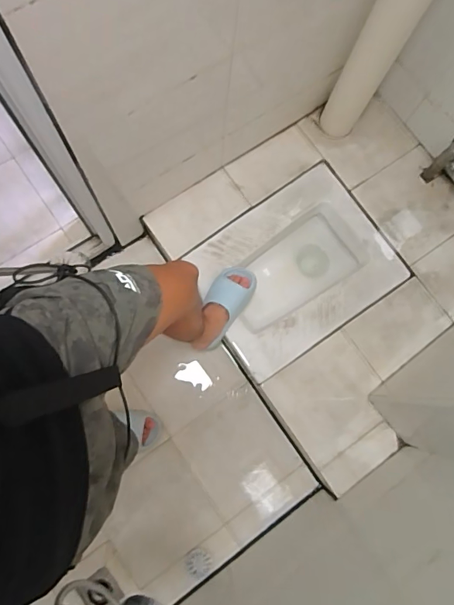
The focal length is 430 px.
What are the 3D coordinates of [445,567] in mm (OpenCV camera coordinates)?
(369, 447, 724)

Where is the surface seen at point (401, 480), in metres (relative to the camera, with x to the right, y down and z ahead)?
(0.436, 0.444, 1.069)

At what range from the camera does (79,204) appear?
43.93 inches

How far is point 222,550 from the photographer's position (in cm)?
124.1

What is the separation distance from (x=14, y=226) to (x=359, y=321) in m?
1.116

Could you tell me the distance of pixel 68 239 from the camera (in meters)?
1.339

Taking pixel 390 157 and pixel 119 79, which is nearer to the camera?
pixel 119 79

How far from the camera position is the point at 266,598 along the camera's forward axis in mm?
995

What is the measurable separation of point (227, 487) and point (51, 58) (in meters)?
1.169

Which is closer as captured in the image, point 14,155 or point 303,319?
point 303,319

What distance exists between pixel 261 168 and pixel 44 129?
2.367 ft

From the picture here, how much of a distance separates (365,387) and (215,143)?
82.0cm

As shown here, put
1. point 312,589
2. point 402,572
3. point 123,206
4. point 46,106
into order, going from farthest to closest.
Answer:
1. point 123,206
2. point 312,589
3. point 402,572
4. point 46,106

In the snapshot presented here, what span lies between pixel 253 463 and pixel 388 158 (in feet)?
3.467

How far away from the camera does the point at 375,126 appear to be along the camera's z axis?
1401mm

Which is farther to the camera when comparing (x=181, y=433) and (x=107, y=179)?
(x=181, y=433)

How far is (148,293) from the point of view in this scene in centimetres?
65.7

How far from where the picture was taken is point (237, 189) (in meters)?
1.329

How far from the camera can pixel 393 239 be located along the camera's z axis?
1330 mm

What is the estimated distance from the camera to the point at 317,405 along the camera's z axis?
1.252 m

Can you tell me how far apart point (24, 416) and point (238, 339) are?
34.28 inches

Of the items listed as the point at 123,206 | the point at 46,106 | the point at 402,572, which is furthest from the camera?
the point at 123,206

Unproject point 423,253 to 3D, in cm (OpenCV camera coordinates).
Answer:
(60.5, -15.2, 132.1)
